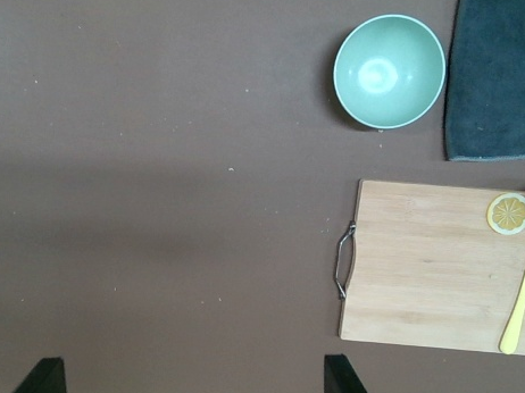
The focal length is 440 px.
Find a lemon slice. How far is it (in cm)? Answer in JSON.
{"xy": [509, 211], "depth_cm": 58.8}
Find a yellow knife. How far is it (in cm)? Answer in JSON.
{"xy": [509, 342], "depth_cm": 62.4}
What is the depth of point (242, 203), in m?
0.618
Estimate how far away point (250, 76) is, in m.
0.584
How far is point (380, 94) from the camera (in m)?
0.570
